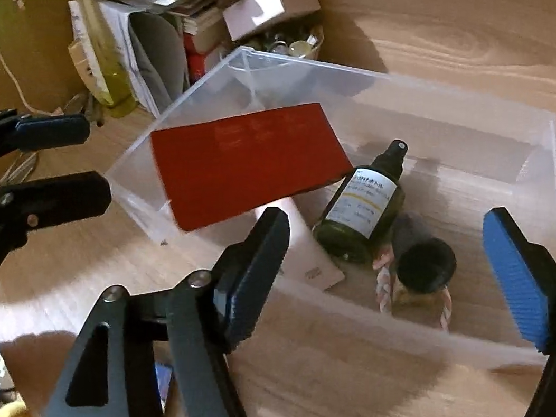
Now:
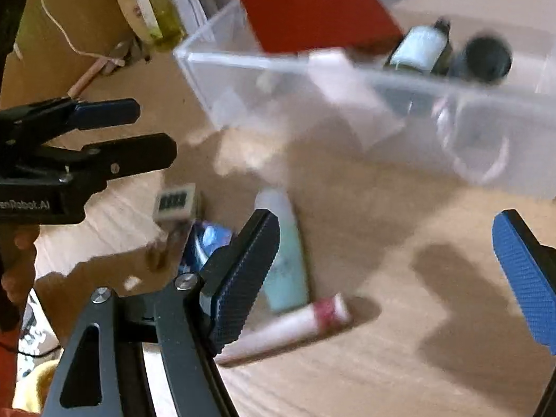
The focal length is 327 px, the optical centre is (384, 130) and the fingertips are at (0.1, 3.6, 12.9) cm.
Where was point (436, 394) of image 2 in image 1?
out of view
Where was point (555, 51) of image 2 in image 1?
[524, 180]
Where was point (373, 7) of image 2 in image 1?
[318, 132]
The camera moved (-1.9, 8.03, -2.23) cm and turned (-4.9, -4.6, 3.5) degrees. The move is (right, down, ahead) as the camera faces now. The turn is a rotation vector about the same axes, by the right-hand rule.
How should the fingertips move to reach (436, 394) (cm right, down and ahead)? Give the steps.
In image 1: out of view, so can't triangulate
Depth by eye: about 11.2 cm
Right of the camera: about 2.4 cm
Down from the camera: about 12.1 cm
From the fingertips = (right, down, depth) - fingertips = (2.4, 12.1, 11.2) - (0.1, 3.6, 12.9) = (2.3, 8.5, -1.7) cm
Would closing now pinch that exact spot? no
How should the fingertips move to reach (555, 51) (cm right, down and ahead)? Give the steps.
In image 1: (524, 180)
Lens distortion: too large to triangulate
Depth by eye: about 25.2 cm
Right of the camera: about 15.0 cm
Down from the camera: about -6.9 cm
From the fingertips = (right, down, depth) - fingertips = (15.0, -6.9, 25.2) - (0.1, 3.6, 12.9) = (14.9, -10.5, 12.3) cm
Would closing now pinch that exact spot? no
